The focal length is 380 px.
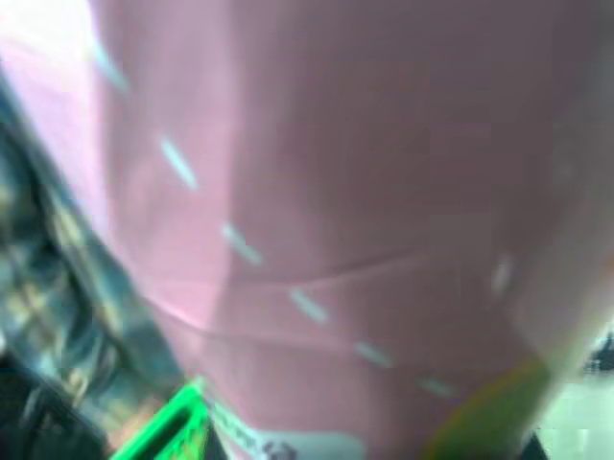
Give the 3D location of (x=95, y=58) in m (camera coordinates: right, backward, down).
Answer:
(-0.037, -0.064, -0.030)

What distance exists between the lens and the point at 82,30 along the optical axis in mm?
63

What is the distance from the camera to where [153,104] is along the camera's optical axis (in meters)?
0.061

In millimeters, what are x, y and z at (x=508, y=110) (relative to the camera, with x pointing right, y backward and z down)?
(26, -48, -16)

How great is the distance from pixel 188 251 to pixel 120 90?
1.20 inches

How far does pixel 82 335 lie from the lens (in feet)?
1.731

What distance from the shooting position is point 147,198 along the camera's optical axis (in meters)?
0.067

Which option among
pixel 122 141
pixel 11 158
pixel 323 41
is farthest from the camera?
pixel 11 158

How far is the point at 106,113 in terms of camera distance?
0.068 metres

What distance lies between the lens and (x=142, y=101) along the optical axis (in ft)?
0.204

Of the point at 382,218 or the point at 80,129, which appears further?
the point at 80,129

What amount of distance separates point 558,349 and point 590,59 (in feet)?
0.135

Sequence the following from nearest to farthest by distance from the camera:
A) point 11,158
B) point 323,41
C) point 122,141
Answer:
point 323,41, point 122,141, point 11,158

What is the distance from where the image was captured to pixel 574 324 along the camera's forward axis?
5.7 cm

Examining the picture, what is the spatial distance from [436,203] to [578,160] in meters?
0.020

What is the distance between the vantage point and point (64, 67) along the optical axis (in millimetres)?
71

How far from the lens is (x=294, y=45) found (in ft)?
0.155

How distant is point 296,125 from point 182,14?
2.3 cm

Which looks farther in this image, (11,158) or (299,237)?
(11,158)

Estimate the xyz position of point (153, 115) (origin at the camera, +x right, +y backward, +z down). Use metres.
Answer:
(-0.025, -0.062, -0.019)
